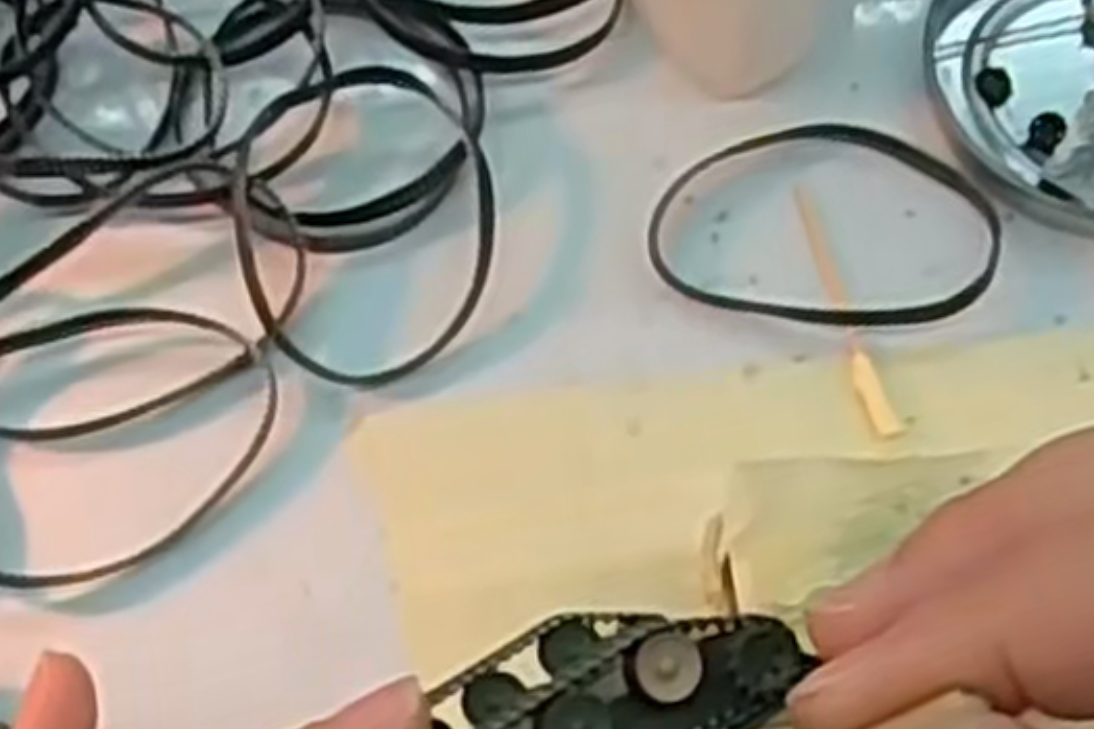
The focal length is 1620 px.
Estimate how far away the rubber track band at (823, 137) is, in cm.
33.0
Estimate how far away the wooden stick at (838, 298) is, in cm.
32.1
